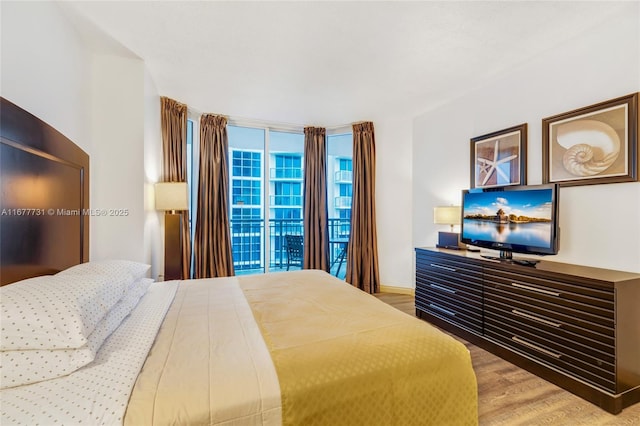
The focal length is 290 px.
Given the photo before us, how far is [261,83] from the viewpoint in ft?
10.1

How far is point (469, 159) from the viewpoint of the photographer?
333 cm

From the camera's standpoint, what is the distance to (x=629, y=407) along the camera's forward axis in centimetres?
177

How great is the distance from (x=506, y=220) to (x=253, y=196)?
11.1 feet

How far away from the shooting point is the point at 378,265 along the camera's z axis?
4445 mm

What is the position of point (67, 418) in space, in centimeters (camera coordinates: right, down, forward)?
(-68, 56, 79)

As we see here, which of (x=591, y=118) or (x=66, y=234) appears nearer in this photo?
(x=66, y=234)

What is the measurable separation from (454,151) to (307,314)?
2910 millimetres

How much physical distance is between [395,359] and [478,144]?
280 cm

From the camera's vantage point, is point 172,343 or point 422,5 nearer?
point 172,343

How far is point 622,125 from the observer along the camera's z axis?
2.01m

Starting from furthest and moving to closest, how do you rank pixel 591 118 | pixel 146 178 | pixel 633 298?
pixel 146 178 > pixel 591 118 > pixel 633 298

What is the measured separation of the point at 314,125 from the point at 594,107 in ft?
10.6

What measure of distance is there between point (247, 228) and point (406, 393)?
12.7 ft

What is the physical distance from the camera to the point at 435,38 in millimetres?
2271

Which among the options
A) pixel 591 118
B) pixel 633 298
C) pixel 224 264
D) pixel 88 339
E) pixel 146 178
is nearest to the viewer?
pixel 88 339

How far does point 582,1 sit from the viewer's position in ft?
6.22

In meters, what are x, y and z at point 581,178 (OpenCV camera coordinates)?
(2.02, -0.27, 2.24)

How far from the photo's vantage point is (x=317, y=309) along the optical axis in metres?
1.63

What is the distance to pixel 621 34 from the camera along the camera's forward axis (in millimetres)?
2027

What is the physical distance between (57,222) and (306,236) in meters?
3.11

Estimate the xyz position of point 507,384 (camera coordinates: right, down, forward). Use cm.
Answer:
(131, 120, 203)

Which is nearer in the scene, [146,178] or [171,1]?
[171,1]
